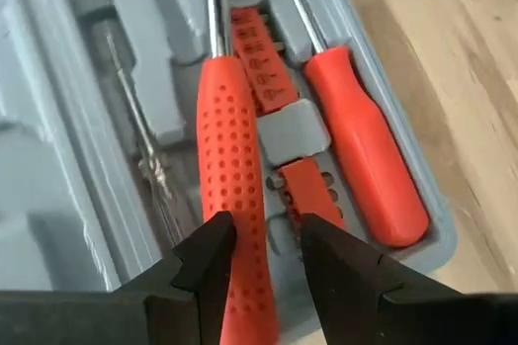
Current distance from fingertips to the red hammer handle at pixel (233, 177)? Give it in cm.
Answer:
Distance is 2.0 centimetres.
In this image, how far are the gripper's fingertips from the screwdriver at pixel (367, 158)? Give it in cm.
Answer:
Close to 5.4 centimetres.
